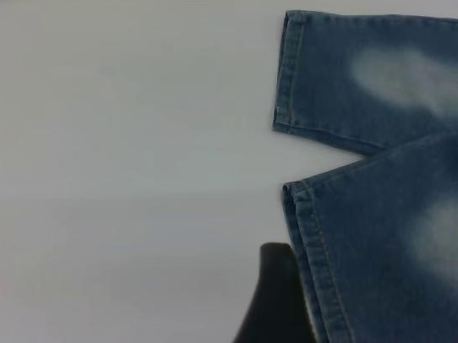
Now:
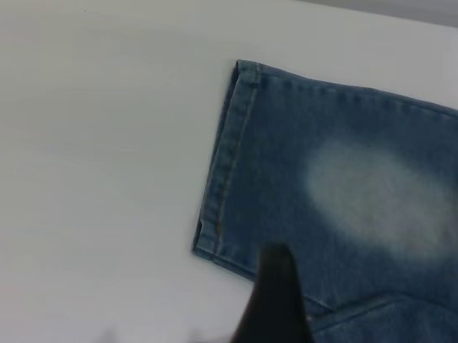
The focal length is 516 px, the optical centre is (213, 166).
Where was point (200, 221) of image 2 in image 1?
[276, 108]
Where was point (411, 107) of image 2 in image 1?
[430, 21]
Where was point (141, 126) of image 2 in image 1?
[222, 58]
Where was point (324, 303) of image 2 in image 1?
[382, 145]
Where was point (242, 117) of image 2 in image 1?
[296, 43]
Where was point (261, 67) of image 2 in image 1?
[304, 11]
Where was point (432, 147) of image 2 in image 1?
[453, 43]
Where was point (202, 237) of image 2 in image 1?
[279, 115]
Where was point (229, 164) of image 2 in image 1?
[291, 74]
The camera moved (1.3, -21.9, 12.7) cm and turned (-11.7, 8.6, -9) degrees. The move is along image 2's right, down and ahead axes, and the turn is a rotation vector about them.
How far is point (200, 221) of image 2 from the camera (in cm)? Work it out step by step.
In image 1: (276, 108)
Lens distortion: small
Corrected for the turn = (276, 108) rotated by (11.7, -8.6, 9) degrees = (216, 3)
Shift in y = 3 - 221 = -218 px
Pixels from centre = 3 - 166 = -163 px
Depth = (focal length * move down - pixels from centre * move ahead) / shift = (516 * (-21.9) - (-163) * 12.7) / (-218) = (-11300.4 - (-2070.1)) / (-218) = -9230.3 / (-218) = 42.3 cm
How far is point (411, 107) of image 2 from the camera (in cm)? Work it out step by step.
In image 1: (430, 21)
Lens distortion: small
Corrected for the turn = (430, 21) rotated by (11.7, -8.6, 9) degrees = (384, -57)
Shift in y = -57 - 107 = -164 px
Pixels from centre = -57 - 166 = -223 px
Depth = (focal length * move down - pixels from centre * move ahead) / shift = (516 * (-21.9) - (-223) * 12.7) / (-164) = (-11300.4 - (-2832.1)) / (-164) = -8468.3 / (-164) = 51.6 cm
